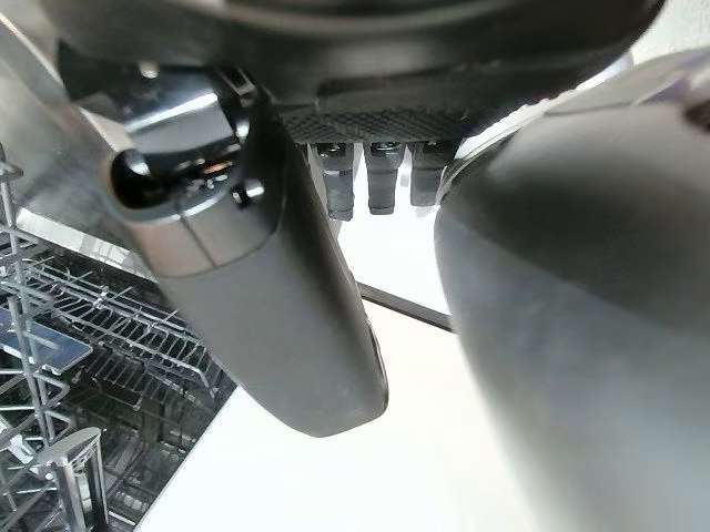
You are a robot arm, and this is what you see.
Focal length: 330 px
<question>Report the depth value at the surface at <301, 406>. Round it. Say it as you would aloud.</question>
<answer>seven centimetres</answer>
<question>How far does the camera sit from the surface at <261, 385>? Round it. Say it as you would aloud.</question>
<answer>six centimetres</answer>
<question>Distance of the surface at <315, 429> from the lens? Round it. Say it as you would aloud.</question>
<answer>eight centimetres</answer>
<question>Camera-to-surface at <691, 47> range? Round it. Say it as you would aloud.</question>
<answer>twenty centimetres</answer>
